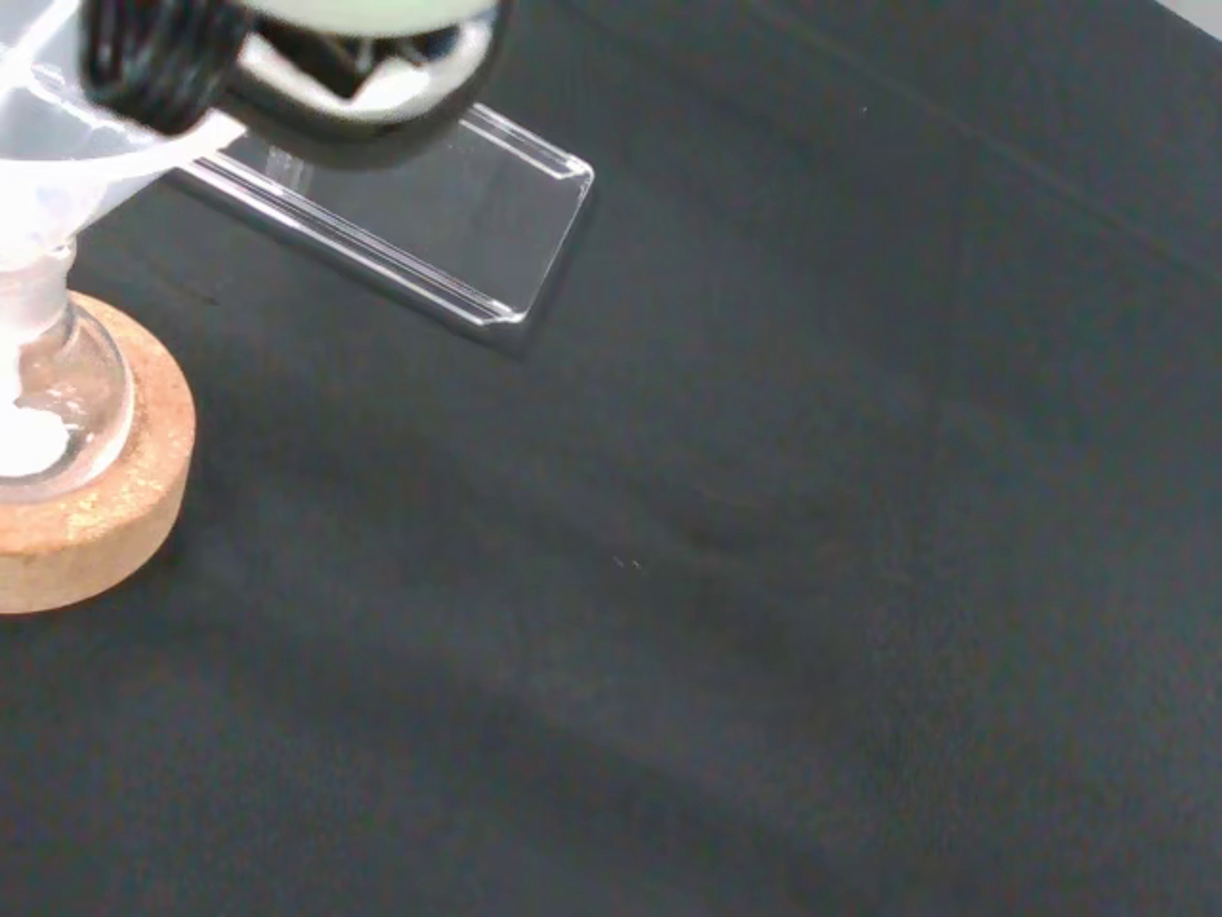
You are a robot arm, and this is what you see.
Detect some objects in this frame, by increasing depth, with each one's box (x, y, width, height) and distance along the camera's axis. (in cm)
- white plastic funnel: [0, 0, 242, 271], 16.6 cm
- clear plastic tray: [183, 105, 411, 233], 41.5 cm

